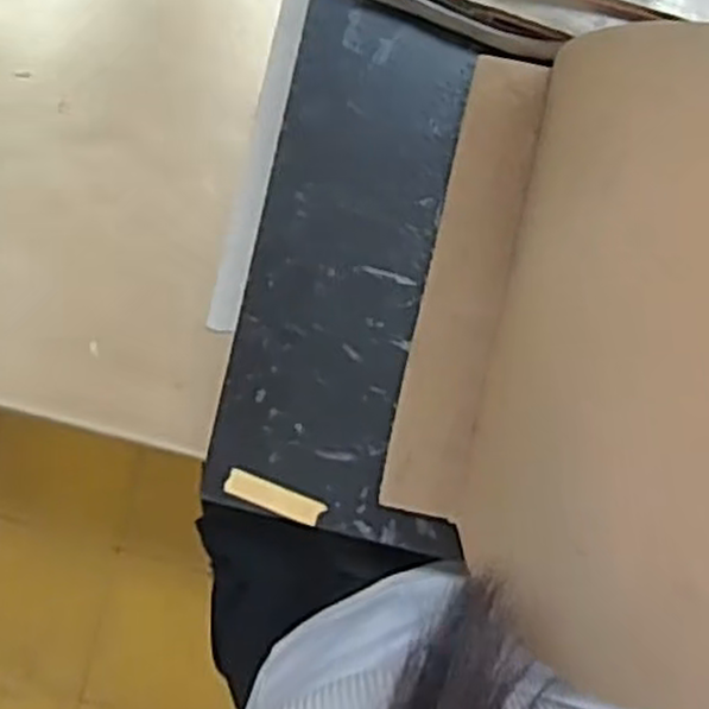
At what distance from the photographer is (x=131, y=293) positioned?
1.427 feet

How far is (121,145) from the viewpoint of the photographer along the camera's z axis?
42.9 cm

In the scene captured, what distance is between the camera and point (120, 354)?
0.44 m

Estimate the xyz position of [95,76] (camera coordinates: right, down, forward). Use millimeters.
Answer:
(-126, -137, 427)

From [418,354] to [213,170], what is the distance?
142 millimetres

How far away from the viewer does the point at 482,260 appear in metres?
0.35

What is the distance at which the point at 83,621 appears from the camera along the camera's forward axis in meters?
1.27

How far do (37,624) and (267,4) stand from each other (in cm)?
107.9

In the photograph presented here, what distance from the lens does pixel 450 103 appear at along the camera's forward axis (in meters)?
0.35

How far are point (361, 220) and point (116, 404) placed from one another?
0.515ft

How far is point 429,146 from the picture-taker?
1.178ft

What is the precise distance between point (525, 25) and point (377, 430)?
0.569ft

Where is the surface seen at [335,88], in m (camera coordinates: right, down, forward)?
(-0.008, -0.112, 0.363)

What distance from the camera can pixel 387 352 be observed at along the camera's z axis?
0.37 meters

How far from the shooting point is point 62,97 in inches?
16.89

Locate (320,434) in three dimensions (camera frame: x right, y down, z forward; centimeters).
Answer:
(-1.3, 3.0, 38.3)

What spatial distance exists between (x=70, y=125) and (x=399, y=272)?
18.4cm
